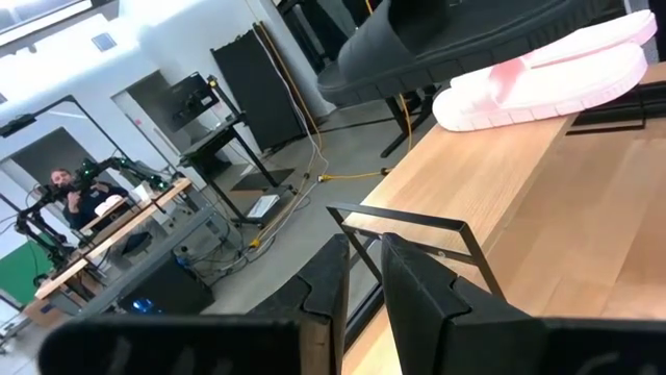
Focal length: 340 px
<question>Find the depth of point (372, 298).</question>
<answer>about 49.6 cm</answer>
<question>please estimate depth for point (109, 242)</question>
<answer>about 248.3 cm</answer>
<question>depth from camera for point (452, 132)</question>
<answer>about 47.7 cm</answer>
